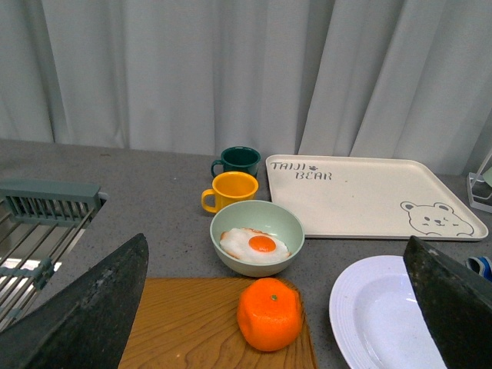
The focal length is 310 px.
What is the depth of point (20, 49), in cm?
62.7
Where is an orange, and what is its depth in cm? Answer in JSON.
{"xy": [270, 314], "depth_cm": 31.5}
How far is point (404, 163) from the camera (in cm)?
72.4
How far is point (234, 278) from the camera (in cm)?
41.7
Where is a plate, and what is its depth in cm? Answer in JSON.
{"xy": [377, 315], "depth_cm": 39.0}
